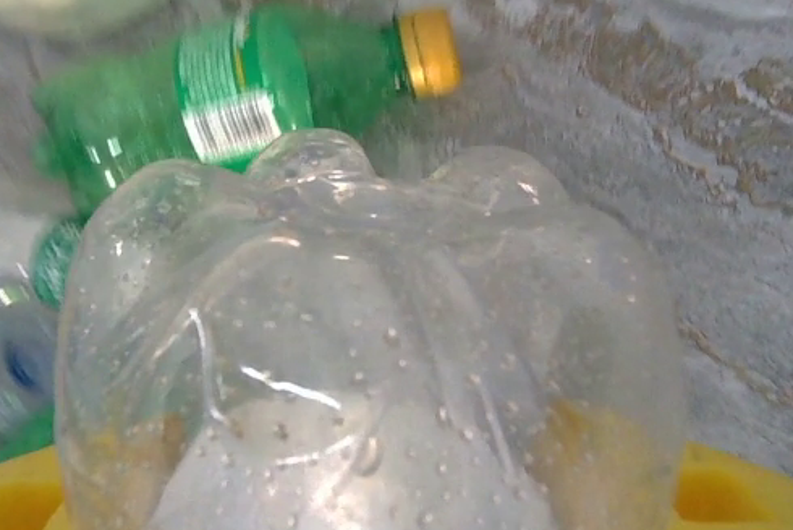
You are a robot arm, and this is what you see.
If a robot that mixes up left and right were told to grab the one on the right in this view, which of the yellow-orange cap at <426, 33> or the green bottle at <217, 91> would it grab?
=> The green bottle
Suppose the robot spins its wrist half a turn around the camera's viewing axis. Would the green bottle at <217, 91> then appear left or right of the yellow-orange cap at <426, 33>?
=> Right
